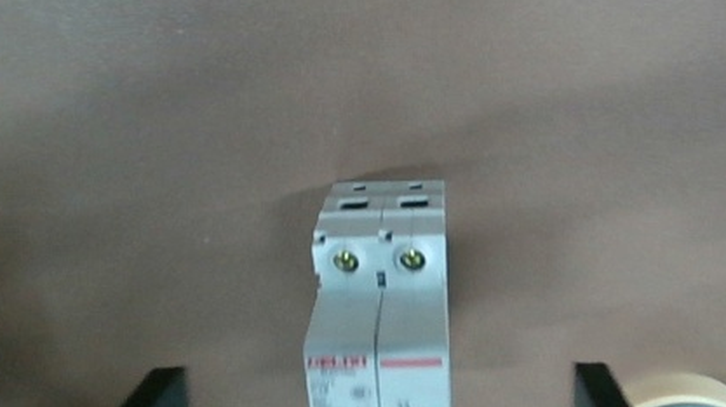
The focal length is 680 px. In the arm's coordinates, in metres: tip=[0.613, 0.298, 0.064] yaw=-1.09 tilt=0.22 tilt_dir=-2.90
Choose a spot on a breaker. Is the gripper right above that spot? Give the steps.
Breaker: at (383, 341)
Going straight down, the gripper lands at: (384, 362)
Error right in the image: about 0.000 m
Error up in the image: about 0.004 m
Image right, in the arm's axes = (cos(yaw), sin(yaw)) = (cos(-1.09), sin(-1.09)) = (0.462, -0.887)
Image up, in the arm's axes = (-sin(yaw), cos(yaw)) = (0.887, 0.462)
Move = error right * image right + error up * image up = 0.000 * (0.462, -0.887) + 0.004 * (0.887, 0.462) = (0.004, 0.002) m
Goal = tip + move = (0.613, 0.298) + (0.004, 0.002) = (0.617, 0.300) m
Length of the move = sqrt(0.004^2 + 0.002^2) = 0.004 m
Lined up (within 0.02 m)? 0.004 < 0.02, so yes
